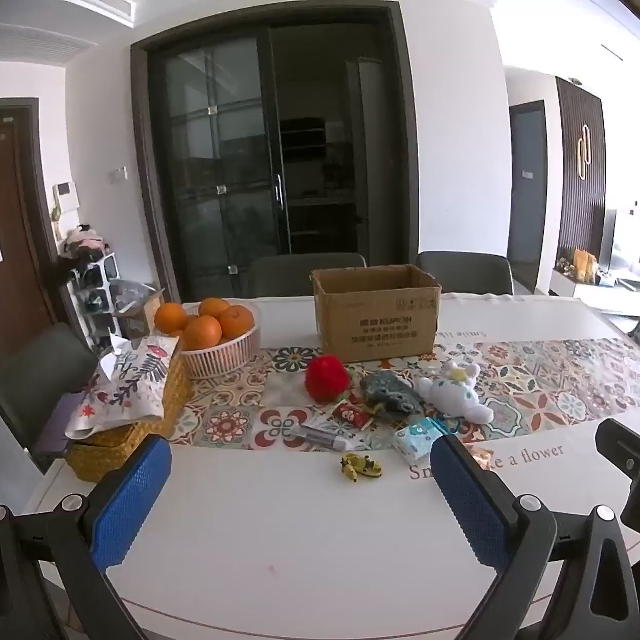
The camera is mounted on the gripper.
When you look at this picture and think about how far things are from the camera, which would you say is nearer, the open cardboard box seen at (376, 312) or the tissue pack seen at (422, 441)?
the tissue pack
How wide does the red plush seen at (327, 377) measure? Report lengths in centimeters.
about 7.4 cm
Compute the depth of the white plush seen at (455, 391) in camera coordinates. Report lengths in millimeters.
about 445 mm
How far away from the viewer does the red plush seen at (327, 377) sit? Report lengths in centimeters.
about 50.6 cm
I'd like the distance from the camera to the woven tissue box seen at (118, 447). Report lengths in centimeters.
about 34.4 cm
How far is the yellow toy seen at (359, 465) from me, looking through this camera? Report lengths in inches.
about 15.4 in
